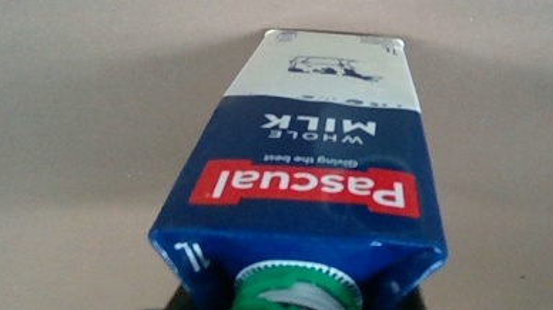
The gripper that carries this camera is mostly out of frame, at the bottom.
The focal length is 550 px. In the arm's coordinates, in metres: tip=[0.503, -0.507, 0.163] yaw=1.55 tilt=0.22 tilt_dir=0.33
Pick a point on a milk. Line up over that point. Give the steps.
Milk: at (309, 177)
Going straight down, the gripper lands at: (297, 121)
Offset right in the picture: about 0.003 m
Offset up in the picture: about 0.046 m (measured in the arm's xy plane; from this camera angle, the point appears below the landing spot)
Picture right, in the arm's axes = (cos(yaw), sin(yaw)) = (cos(1.55), sin(1.55)) = (0.021, 1.000)
Picture up, in the arm's axes = (-sin(yaw), cos(yaw)) = (-1.000, 0.021)
Move = offset right * picture right + offset up * picture up = 0.003 * (0.021, 1.000) + 0.046 * (-1.000, 0.021) = (-0.046, 0.004) m
Goal = tip + move = (0.503, -0.507) + (-0.046, 0.004) = (0.457, -0.503) m
Distance to move = sqrt((-0.046)^2 + 0.004^2) = 0.046 m
Already lined up (within 0.02 m)? 0.046 >= 0.02, so no
